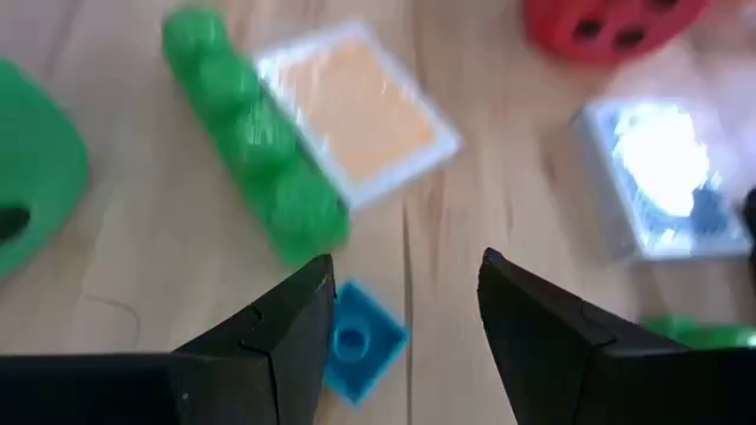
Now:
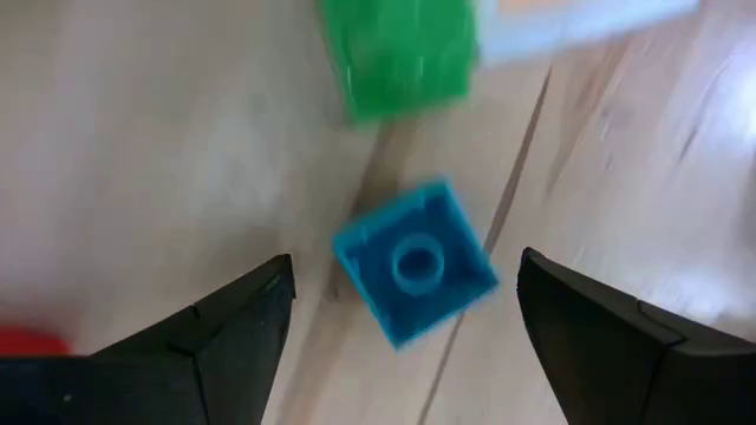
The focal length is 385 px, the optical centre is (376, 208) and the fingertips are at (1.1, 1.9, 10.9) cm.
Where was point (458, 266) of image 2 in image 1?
[385, 333]
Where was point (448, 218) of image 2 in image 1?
[363, 302]
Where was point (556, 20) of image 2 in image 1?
[386, 172]
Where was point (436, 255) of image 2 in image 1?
[364, 329]
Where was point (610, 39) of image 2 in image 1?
[430, 173]
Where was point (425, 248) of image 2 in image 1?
[355, 326]
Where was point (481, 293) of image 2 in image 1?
[397, 345]
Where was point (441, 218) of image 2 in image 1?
[358, 305]
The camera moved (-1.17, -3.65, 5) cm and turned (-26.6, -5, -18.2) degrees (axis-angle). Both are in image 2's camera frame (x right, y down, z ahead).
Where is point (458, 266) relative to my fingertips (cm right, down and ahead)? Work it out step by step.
In image 1: (385, 333)
Lens distortion: small
With the camera's turn undone = (385, 333) rotated by (26.6, 5, 18.2) degrees = (408, 155)
Shift in y = 155 - 266 = -111 px
Pixels from centre = 155 - 208 = -53 px
Depth = (focal length * move down - pixels from centre * move ahead) / shift = (385 * (-3.65) - (-53) * 5) / (-111) = (-1405.25 - (-265)) / (-111) = -1140.25 / (-111) = 10.3 cm
Right of the camera = (x - centre x) * depth / focal length = (458 - 376) * 10.3 / 385 = 2.2 cm
Down from the camera = (y - centre y) * depth / focal length = (266 - 208) * 10.3 / 385 = 1.6 cm
From the fingertips = (right, down, depth) - fingertips = (2.2, 1.6, 10.3) - (1.1, 1.9, 10.9) = (1.1, -0.3, -0.6) cm
Between the fingers? yes
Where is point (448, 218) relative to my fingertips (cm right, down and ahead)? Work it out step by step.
In image 1: (363, 302)
Lens distortion: small
With the camera's turn undone = (363, 302) rotated by (26.6, 5, 18.2) degrees = (397, 120)
Shift in y = 120 - 218 = -98 px
Pixels from centre = 120 - 208 = -88 px
Depth = (focal length * move down - pixels from centre * move ahead) / shift = (385 * (-3.65) - (-88) * 5) / (-98) = (-1405.25 - (-440)) / (-98) = -965.25 / (-98) = 9.8 cm
Right of the camera = (x - centre x) * depth / focal length = (448 - 376) * 9.8 / 385 = 1.8 cm
Down from the camera = (y - centre y) * depth / focal length = (218 - 208) * 9.8 / 385 = 0.3 cm
From the fingertips = (right, down, depth) - fingertips = (1.8, 0.3, 9.8) - (1.1, 1.9, 10.9) = (0.7, -1.6, -1.1) cm
Between the fingers? no
